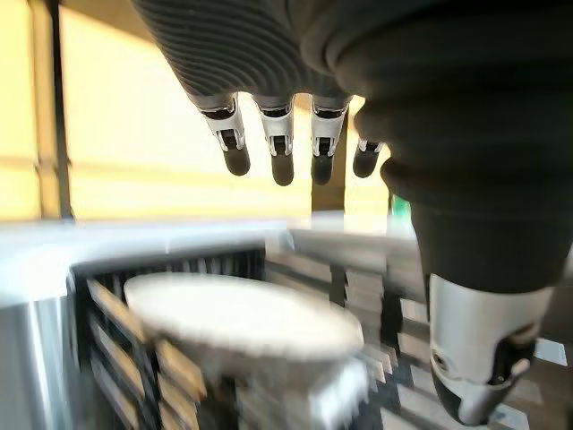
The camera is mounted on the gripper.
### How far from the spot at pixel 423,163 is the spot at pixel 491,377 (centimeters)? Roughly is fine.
About 7cm, straight-line.

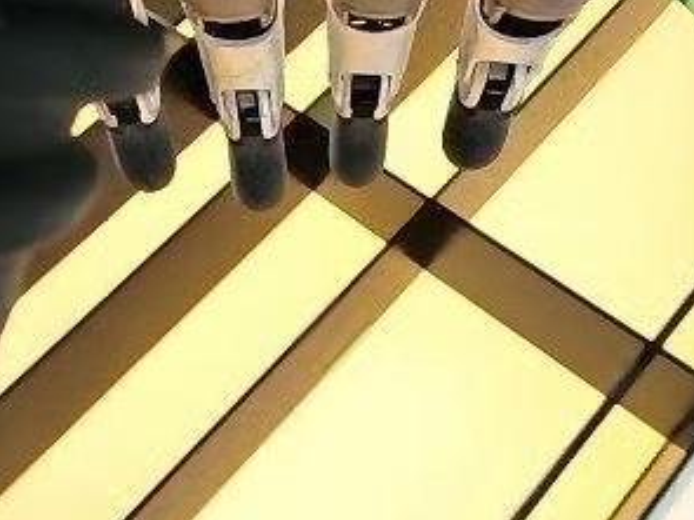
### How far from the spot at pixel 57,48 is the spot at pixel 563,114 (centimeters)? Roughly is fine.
About 66cm, straight-line.

